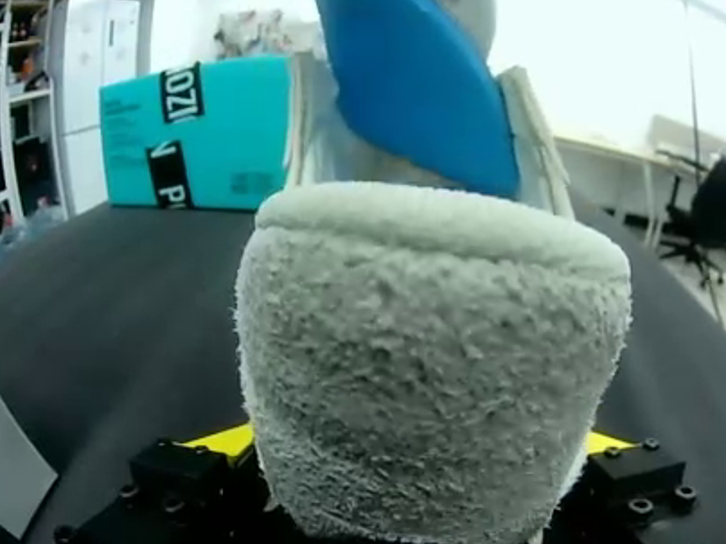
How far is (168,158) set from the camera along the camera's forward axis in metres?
0.371

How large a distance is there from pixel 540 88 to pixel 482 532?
10.602 ft

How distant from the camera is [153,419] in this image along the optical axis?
140 millimetres

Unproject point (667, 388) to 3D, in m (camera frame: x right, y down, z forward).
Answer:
(0.164, 0.064, 0.151)

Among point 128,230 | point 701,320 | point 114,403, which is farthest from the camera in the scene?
point 128,230

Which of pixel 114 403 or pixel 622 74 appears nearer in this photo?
pixel 114 403

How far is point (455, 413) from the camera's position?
0.053m

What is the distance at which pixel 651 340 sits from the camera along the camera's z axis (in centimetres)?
19.1

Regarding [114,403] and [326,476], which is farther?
[114,403]

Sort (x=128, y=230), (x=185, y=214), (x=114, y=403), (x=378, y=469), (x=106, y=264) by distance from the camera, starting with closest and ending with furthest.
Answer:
1. (x=378, y=469)
2. (x=114, y=403)
3. (x=106, y=264)
4. (x=128, y=230)
5. (x=185, y=214)

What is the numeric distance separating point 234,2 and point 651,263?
3.856 metres

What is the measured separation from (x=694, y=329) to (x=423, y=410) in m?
0.278

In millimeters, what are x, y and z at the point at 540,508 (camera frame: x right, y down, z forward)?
(35, 49, 60)

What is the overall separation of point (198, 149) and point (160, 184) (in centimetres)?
7.2

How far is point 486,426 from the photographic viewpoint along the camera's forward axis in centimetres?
5.2

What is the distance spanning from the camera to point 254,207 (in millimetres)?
377

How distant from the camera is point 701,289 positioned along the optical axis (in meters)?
1.788

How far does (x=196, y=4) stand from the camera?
280.8 centimetres

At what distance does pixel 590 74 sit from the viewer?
2.386 metres

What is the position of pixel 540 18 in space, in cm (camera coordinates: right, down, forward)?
(134.0, -206.8, 230.6)

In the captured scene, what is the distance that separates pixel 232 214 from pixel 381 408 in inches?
14.23

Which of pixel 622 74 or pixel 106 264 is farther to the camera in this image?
pixel 622 74

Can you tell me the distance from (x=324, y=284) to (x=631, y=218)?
380.0 cm
